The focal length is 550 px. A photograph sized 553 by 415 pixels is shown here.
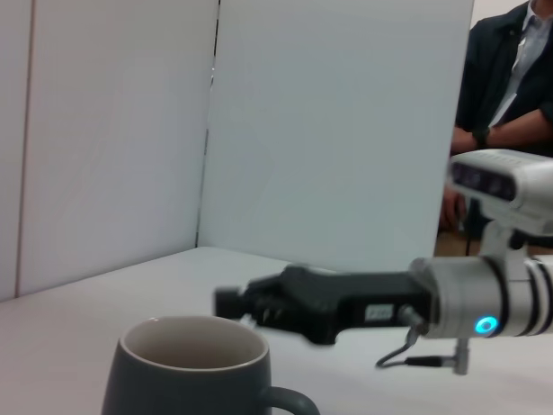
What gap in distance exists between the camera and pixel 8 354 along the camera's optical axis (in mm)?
458

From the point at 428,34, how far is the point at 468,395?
0.55 m

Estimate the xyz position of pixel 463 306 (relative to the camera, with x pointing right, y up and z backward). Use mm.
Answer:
(125, -66, -370)

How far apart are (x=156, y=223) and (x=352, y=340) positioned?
35.6cm

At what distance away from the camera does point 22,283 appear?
0.59 m

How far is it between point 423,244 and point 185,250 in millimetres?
390

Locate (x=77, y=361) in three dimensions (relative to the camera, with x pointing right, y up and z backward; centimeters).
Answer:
(-16.6, -12.9, -46.0)

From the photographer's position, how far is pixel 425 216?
34.04 inches

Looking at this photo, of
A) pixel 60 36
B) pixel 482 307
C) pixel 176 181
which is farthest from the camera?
pixel 176 181

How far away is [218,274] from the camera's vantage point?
0.80m

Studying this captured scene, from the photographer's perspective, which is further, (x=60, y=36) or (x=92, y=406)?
(x=60, y=36)

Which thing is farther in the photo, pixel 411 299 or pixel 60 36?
pixel 60 36

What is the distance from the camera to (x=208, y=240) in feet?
3.23

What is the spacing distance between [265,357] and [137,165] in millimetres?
494

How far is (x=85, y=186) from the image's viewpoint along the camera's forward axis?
2.110 ft

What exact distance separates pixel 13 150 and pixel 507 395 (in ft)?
1.69

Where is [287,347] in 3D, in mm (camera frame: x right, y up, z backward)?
(11, -138, -539)

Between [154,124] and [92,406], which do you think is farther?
[154,124]

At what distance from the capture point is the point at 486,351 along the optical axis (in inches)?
23.30

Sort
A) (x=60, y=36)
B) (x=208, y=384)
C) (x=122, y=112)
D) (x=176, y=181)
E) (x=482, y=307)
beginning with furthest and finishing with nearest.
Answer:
1. (x=176, y=181)
2. (x=122, y=112)
3. (x=60, y=36)
4. (x=482, y=307)
5. (x=208, y=384)

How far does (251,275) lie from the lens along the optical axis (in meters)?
0.81

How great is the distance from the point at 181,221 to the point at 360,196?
11.51 inches

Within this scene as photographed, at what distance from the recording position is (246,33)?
908 millimetres
